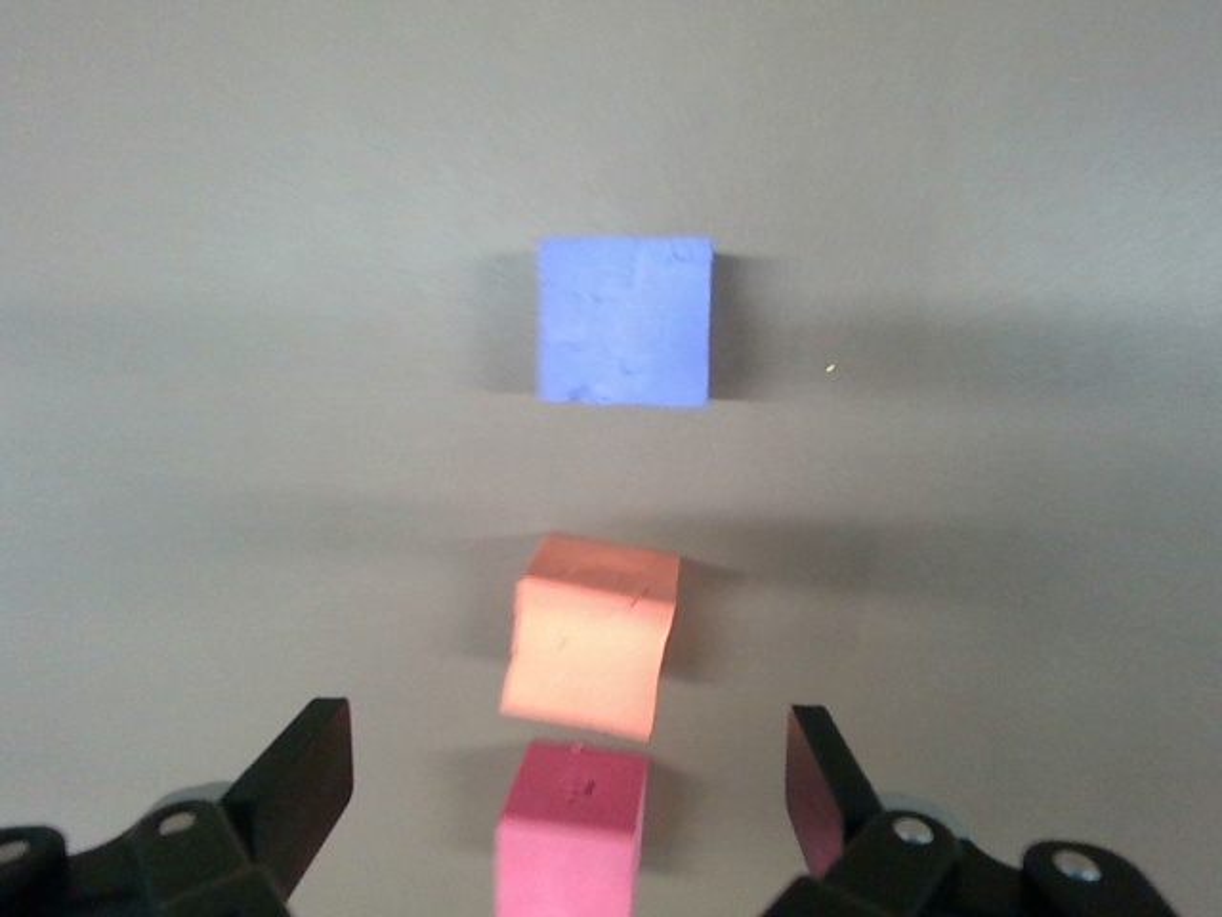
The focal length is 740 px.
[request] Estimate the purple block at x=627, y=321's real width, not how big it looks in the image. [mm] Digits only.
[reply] 62
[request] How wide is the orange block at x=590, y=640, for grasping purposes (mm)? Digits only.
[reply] 64
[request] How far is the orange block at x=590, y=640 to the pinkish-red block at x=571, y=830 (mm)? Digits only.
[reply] 88
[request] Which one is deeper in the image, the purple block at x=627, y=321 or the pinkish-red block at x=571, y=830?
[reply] pinkish-red block
